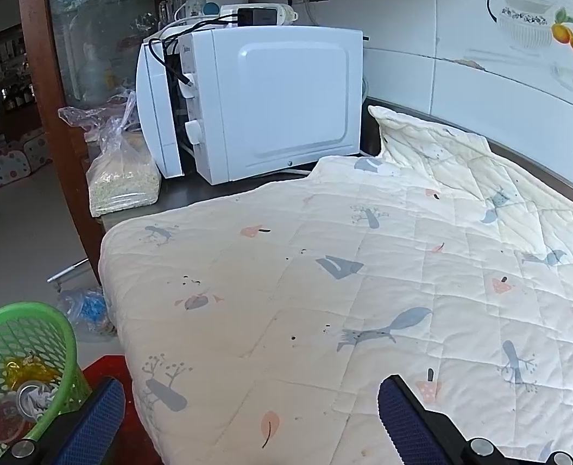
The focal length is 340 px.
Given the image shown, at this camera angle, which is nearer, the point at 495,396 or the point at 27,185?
the point at 495,396

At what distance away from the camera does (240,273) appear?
13.23 inches

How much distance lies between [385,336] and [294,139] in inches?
14.32

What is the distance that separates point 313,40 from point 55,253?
193.1 centimetres

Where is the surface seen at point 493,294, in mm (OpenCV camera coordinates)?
(230, 57, 312)

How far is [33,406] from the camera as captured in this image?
0.287 m

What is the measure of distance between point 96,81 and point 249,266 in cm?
111.2

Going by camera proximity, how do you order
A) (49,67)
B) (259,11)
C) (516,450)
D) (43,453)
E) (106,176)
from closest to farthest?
(43,453), (516,450), (106,176), (259,11), (49,67)

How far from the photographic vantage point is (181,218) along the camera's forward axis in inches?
16.85

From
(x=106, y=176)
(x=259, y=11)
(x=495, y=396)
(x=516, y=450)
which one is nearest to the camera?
(x=516, y=450)

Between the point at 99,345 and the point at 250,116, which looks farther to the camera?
the point at 99,345

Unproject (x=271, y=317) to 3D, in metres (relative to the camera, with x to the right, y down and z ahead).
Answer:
(-0.013, 0.074, 0.285)

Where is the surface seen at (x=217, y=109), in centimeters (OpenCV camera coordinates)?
(-9.2, -17.7, 44.5)

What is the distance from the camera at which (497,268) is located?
349 millimetres

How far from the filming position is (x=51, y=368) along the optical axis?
0.414 m

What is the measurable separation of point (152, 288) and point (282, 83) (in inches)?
13.68

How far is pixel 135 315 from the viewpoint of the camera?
286mm

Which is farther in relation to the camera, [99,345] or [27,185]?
[27,185]

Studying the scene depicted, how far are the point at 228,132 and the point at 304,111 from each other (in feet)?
0.429

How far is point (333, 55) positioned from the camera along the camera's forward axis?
19.32 inches

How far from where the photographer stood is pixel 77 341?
1121 mm

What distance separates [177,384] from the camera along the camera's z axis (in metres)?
0.222

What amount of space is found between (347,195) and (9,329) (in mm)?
565
